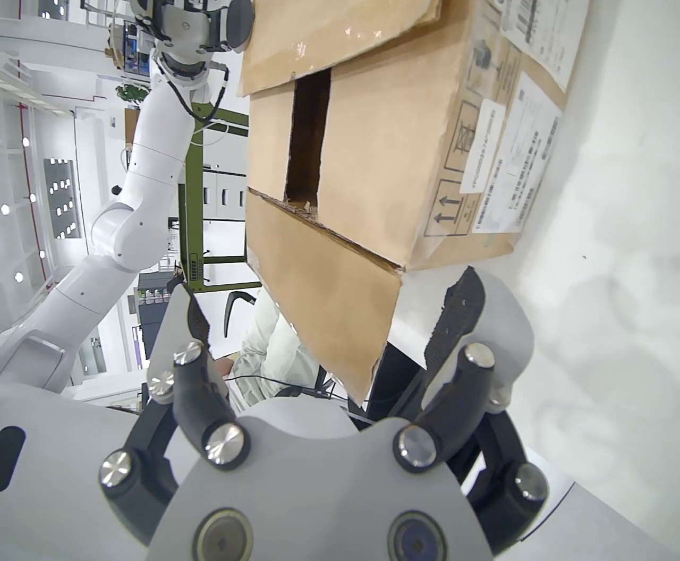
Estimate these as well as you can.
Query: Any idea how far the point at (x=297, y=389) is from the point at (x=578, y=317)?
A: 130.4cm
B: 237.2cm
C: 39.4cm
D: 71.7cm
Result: D
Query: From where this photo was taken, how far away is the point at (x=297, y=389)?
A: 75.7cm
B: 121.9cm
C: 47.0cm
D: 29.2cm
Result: A
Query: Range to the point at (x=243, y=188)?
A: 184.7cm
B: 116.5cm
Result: A
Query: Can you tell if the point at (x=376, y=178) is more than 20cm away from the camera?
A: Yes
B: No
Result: B
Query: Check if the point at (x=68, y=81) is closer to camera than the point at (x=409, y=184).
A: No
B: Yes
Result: A
